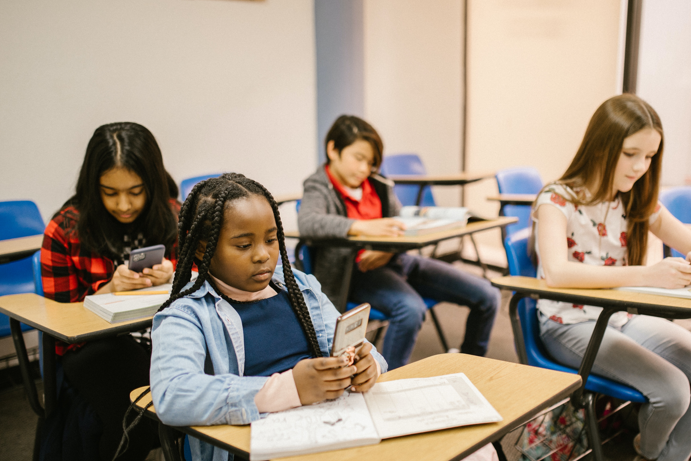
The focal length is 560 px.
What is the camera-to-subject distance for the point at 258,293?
4.05 feet

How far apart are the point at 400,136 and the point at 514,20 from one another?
1271 mm

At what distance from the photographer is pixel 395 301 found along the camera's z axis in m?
2.28

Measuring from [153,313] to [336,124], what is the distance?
1347 millimetres

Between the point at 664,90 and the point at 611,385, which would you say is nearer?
the point at 611,385

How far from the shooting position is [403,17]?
14.5 feet

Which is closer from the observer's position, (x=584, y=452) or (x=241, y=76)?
(x=584, y=452)

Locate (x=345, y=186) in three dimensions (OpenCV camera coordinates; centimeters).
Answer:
(0, -20, 256)

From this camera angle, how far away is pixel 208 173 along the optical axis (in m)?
3.34

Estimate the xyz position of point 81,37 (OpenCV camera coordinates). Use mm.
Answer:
(-1404, -1023, 3072)

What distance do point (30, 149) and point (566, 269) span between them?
2.68 meters

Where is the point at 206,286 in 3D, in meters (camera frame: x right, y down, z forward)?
(-0.28, 0.11, 1.14)

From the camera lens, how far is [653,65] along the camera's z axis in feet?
12.0

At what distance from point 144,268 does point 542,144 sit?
3485 mm

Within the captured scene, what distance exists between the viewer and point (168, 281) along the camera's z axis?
177cm

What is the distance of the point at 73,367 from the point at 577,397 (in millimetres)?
1445

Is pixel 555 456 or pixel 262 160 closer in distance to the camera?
pixel 555 456

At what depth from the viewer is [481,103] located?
4806 millimetres

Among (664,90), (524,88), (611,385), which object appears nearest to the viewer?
(611,385)

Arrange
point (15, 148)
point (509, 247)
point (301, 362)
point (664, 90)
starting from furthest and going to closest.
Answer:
1. point (664, 90)
2. point (15, 148)
3. point (509, 247)
4. point (301, 362)

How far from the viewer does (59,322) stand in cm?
145

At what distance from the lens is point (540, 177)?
13.5 ft

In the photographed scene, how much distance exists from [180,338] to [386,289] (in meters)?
1.41
